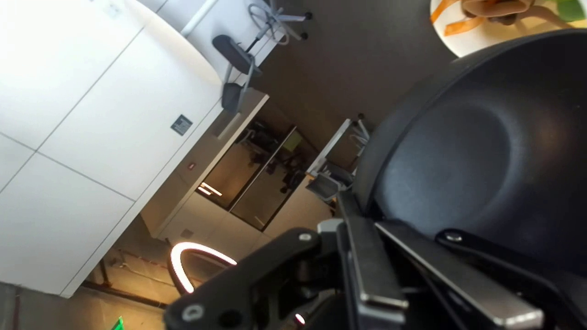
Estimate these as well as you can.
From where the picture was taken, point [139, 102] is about 10 ft away.
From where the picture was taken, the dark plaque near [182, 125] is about 11 ft away.
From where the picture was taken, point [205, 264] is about 16 ft away.
